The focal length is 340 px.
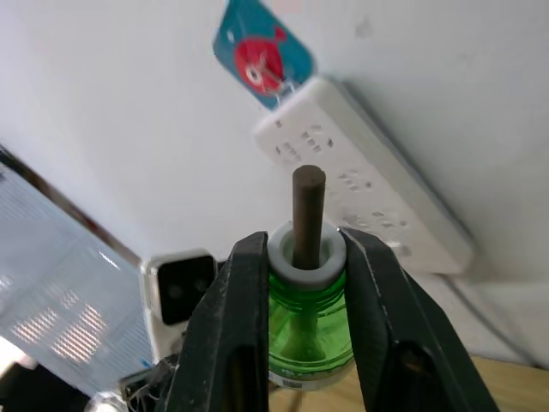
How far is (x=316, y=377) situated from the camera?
0.10 m

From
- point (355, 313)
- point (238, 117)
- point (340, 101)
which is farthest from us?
point (238, 117)

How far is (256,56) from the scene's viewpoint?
9.06 inches

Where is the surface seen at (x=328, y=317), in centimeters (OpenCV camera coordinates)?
(1.4, 3.0, 9.1)

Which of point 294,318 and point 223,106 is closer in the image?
point 294,318

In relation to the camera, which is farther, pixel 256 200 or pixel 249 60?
pixel 256 200

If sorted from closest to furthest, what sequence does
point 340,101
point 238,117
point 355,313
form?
point 355,313, point 340,101, point 238,117

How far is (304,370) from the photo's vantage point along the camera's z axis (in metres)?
0.10

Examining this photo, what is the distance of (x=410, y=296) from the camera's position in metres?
0.07

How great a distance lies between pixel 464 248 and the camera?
0.781ft

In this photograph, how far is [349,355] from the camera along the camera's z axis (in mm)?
94

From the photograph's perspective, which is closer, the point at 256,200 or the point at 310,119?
the point at 310,119

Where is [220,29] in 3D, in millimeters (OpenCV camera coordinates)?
(-39, -120, 229)

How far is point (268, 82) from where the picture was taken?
0.794 ft

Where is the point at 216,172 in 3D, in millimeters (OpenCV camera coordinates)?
(-74, -40, 413)

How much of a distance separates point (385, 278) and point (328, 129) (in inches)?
6.00

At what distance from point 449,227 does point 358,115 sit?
0.10 meters

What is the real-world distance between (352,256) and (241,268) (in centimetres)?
2.9

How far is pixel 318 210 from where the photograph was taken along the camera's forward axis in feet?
0.26

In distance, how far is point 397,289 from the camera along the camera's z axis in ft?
0.23

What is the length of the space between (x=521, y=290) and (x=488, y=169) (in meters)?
0.12

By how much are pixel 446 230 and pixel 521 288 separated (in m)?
0.09

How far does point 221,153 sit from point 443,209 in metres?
0.23
